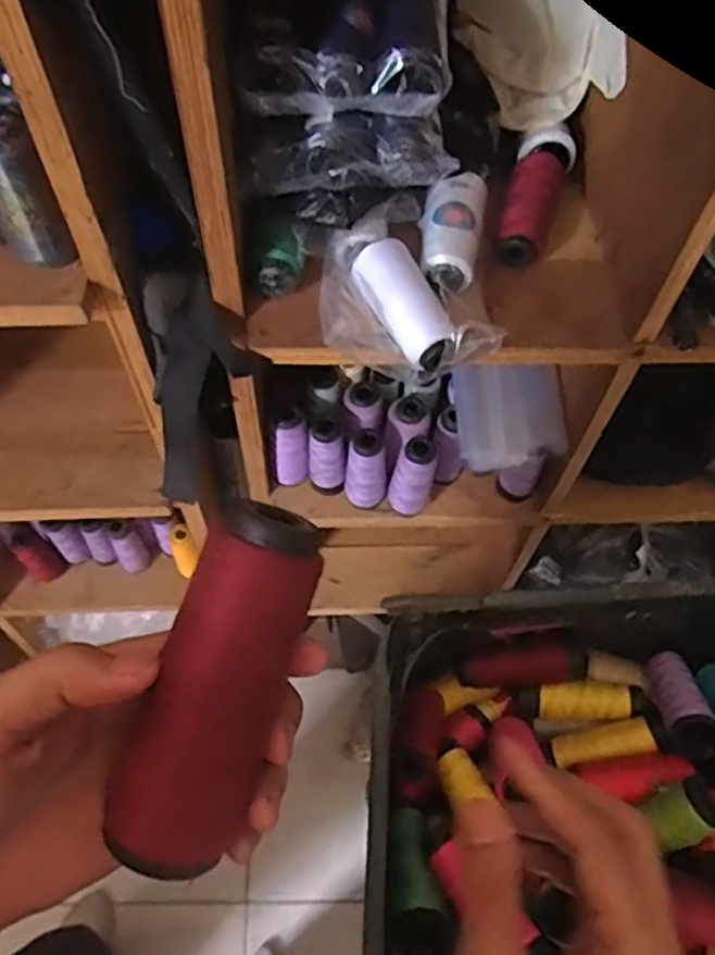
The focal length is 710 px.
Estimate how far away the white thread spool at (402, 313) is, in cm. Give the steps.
Edge pixels: (364, 243), (440, 364)
True size ≈ 11.2 cm
Size in the image = √((440 − 364)² + (364 − 243)²) = 143 px
Depth = focal length × true size / size in the image = 710 × 11.2 / 143 = 55.6 cm
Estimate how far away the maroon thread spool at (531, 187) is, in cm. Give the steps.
Edge pixels: (559, 124), (508, 267)
True size ≈ 13.6 cm
Size in the image = √((559 − 508)² + (267 − 124)²) = 152 px
Depth = focal length × true size / size in the image = 710 × 13.6 / 152 = 63.5 cm
